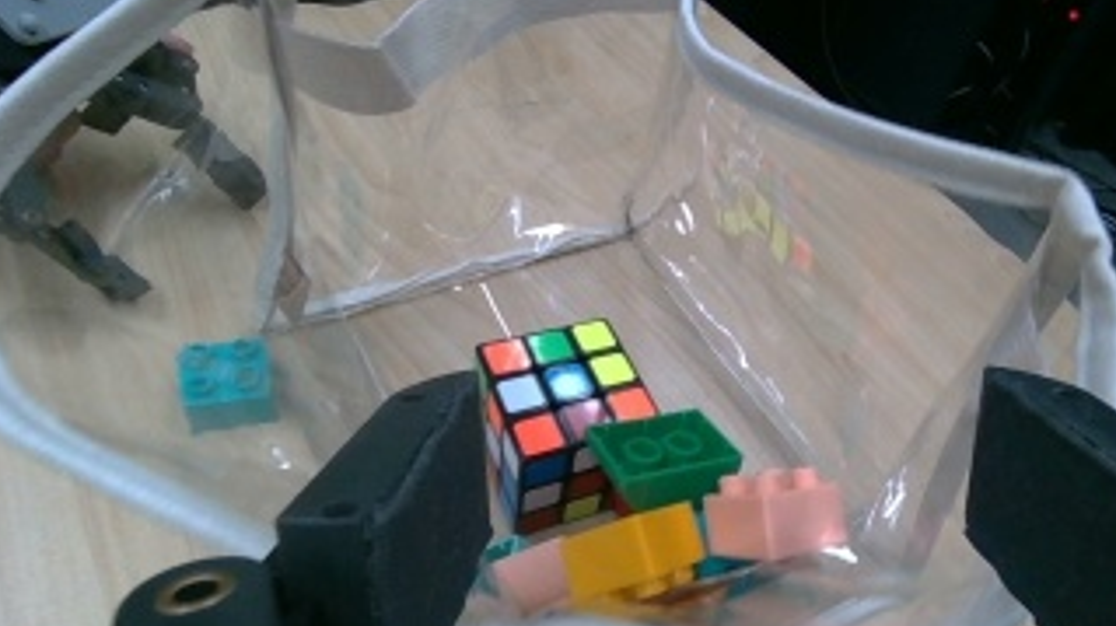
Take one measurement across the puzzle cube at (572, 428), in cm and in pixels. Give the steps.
Actual size ≈ 7.5 cm
Opposite edges: (552, 329), (590, 513)
Size in the image = √((590 - 552)² + (513 - 329)²) = 188 px
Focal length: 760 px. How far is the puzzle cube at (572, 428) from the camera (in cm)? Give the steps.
Distance = focal length · actual size / size in the image = 760 · 7.5 / 188 = 30.3 cm
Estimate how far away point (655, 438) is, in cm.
27.8
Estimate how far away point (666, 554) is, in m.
0.225
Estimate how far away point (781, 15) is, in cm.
168.1
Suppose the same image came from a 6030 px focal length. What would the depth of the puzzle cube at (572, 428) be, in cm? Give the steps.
Distance = focal length · actual size / size in the image = 6030 · 7.5 / 188 = 240.6 cm
